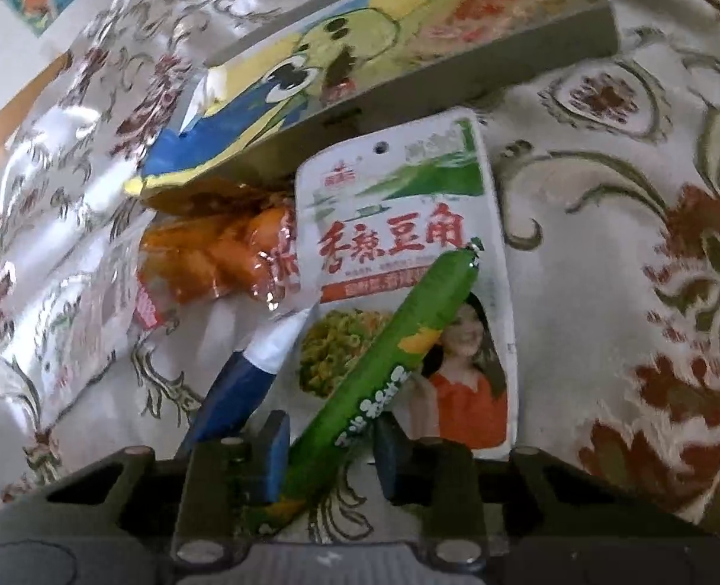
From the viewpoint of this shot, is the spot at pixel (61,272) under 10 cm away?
No
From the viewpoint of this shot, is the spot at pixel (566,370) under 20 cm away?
Yes
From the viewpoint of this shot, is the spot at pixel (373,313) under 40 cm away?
Yes
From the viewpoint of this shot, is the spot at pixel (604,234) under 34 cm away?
Yes
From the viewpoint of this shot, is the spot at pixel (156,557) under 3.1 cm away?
No
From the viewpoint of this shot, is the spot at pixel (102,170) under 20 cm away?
No
